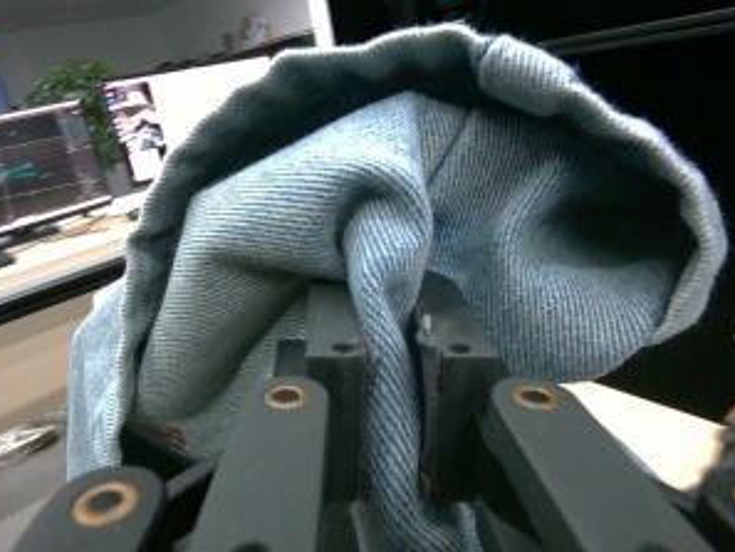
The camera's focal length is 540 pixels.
* **the spot at (627,318) distance to camera (millimetres):** 100
* **far object the spot at (16,305) vs the spot at (550,206):** spot at (16,305)
* **Euclidean distance the spot at (16,305) to the spot at (367,221) (millimetres):** 1065
* **dist the spot at (550,206) to the spot at (627,318) (millimetres):** 24
* **measured distance the spot at (409,441) to the spot at (627,92) (millimetres):** 1285
* **the spot at (627,92) depth estimate (millimetres):** 1172
* **distance camera to the spot at (367,221) (millimetres):** 91
* **depth at the spot at (409,441) (millimetres):** 85
